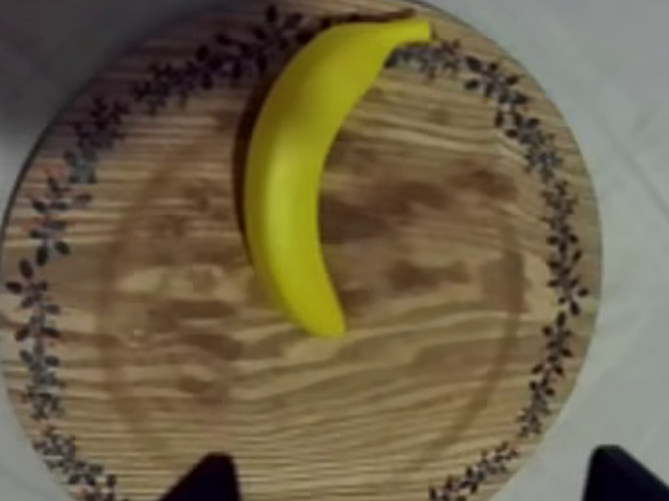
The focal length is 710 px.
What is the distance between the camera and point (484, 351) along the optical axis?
1.264 ft

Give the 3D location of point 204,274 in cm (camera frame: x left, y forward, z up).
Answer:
(6.1, 33.1, -1.1)

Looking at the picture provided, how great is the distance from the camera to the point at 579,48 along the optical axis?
36.2cm

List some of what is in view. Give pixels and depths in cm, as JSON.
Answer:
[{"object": "banana", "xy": [294, 178], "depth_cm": 29.7}]

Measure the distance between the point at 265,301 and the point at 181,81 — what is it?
4.43 inches

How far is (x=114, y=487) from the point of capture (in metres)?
0.340

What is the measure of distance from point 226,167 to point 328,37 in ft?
0.244

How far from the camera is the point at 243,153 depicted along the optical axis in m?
0.321

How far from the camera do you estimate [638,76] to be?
1.237 feet

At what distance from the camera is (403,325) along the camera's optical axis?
369mm

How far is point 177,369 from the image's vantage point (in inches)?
13.36

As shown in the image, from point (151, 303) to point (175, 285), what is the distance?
1.4cm

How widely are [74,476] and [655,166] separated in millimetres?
372

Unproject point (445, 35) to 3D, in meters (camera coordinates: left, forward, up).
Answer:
(-0.052, 0.326, 0.103)

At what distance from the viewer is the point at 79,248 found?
0.308 metres
